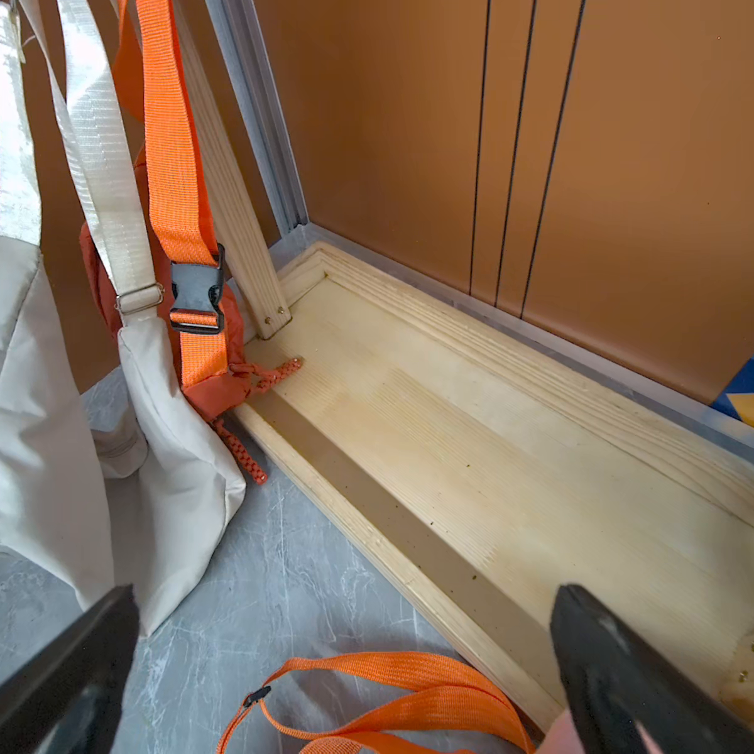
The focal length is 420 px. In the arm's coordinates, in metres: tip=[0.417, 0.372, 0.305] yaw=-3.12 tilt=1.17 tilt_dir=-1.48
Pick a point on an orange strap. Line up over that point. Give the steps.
Orange strap: at (457, 700)
Where the gripper would land: (411, 708)
Error right in the image ≈ 0.032 m
Error up in the image ≈ 0.004 m
Image right, in the arm's axes = (cos(yaw), sin(yaw)) = (cos(-3.12), sin(-3.12)) = (-1.000, -0.022)
Image up, in the arm's axes = (-sin(yaw), cos(yaw)) = (0.022, -1.000)
Move = error right × image right + error up × image up = 0.032 × (-1.000, -0.022) + 0.004 × (0.022, -1.000) = (-0.032, -0.005) m
New position = tip + move = (0.417, 0.372) + (-0.032, -0.005) = (0.385, 0.367) m
Length of the move = √((-0.032)² + (-0.005)²) = 0.032 m
Lined up to begin with (within 0.02 m)? 0.032 ≥ 0.02, so no
